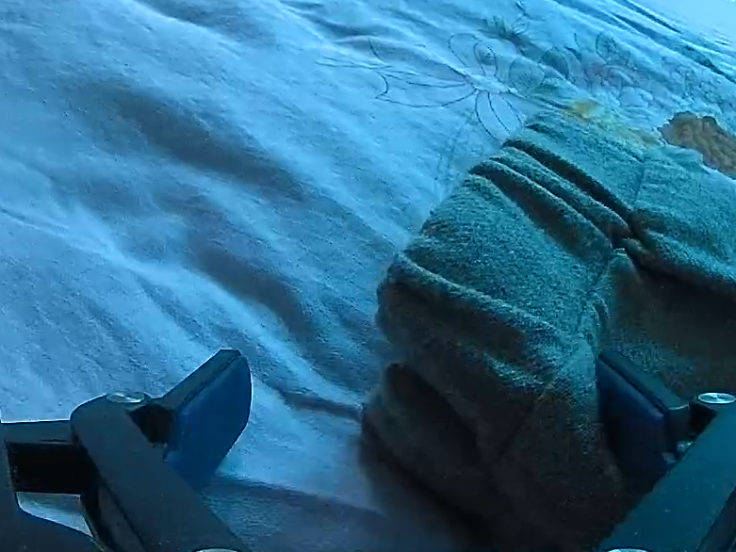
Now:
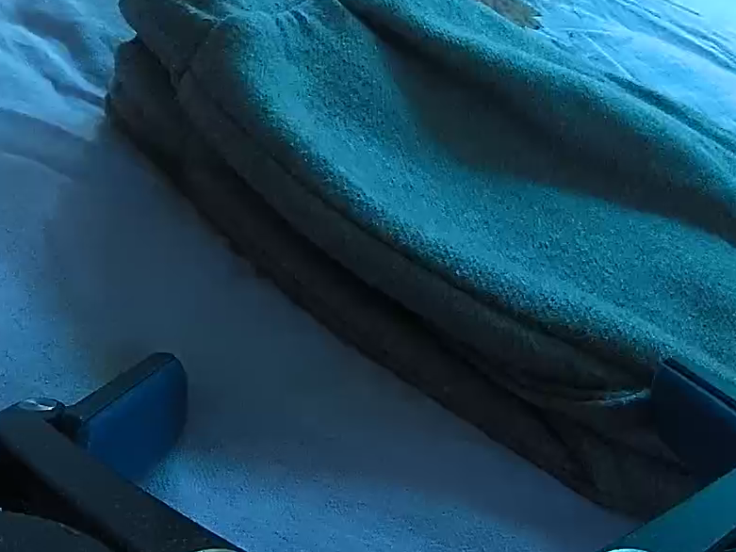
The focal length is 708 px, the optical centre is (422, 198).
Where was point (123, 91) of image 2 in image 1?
[403, 429]
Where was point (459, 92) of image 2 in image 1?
out of view
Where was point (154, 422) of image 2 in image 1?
on the gripper
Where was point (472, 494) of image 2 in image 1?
out of view
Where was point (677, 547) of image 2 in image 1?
on the gripper
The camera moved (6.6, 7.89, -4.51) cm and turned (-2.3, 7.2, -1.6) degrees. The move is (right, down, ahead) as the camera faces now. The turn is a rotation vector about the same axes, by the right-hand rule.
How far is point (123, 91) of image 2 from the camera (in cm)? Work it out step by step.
Match in image 1: (403, 429)
Lens distortion: too large to triangulate
Depth by eye ≈ 20.1 cm
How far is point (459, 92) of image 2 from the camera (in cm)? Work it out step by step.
Match in image 1: out of view, so can't triangulate
Depth by eye ≈ 24.0 cm
